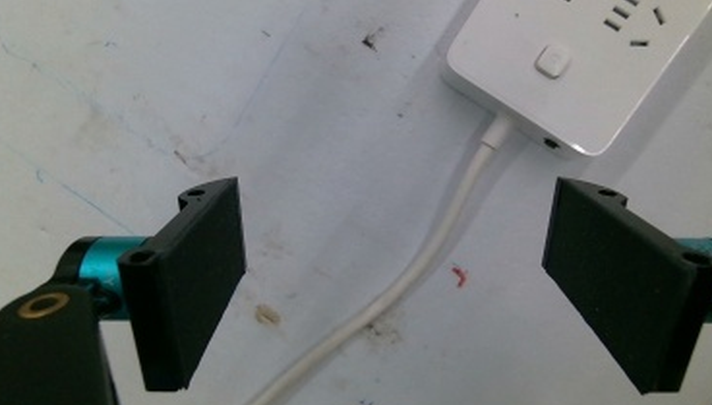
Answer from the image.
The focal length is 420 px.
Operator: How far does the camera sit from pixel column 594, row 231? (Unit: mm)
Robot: Estimated at 92mm.
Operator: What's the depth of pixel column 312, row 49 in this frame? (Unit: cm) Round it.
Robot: It's roughly 23cm from the lens.
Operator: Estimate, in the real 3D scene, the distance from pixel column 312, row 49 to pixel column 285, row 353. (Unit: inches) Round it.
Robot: Somewhere around 7in.
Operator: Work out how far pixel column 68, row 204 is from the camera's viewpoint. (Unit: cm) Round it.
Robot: Around 26cm.
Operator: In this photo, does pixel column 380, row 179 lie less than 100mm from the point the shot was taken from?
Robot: No.
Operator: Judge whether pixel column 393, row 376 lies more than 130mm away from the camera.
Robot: Yes.
